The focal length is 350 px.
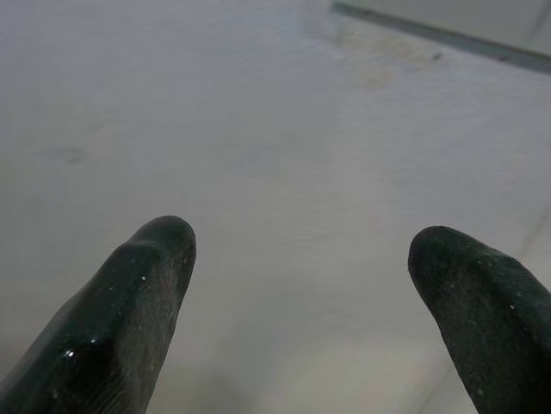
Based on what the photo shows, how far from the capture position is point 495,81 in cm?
28.7

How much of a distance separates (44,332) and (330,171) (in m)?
0.290

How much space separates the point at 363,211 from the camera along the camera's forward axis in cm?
35.2

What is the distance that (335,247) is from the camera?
0.374 meters

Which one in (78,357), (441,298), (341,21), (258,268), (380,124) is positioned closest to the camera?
(78,357)

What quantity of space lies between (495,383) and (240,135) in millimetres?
276

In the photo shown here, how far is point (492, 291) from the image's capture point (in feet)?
0.224

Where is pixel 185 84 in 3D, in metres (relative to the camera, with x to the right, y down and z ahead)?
(-0.080, -0.103, 0.293)

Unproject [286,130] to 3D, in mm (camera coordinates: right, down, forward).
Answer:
(5, -67, 311)

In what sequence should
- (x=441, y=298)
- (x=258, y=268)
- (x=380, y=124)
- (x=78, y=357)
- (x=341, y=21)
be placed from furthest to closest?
(x=258, y=268)
(x=380, y=124)
(x=341, y=21)
(x=441, y=298)
(x=78, y=357)

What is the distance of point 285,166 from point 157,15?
0.526ft

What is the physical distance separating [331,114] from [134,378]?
273 mm

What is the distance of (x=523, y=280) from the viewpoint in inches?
2.69

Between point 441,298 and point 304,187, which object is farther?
point 304,187

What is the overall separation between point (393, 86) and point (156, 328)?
27.8cm

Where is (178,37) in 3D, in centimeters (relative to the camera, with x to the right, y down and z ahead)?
(-8.1, -13.4, 27.5)

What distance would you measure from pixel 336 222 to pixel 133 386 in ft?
1.003

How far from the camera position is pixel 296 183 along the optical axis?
33.6cm

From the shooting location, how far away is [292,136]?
313 mm

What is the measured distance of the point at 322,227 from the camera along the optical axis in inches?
14.23

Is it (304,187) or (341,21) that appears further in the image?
(304,187)

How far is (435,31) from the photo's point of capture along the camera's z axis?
26.8 centimetres

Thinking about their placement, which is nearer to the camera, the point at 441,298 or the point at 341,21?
the point at 441,298
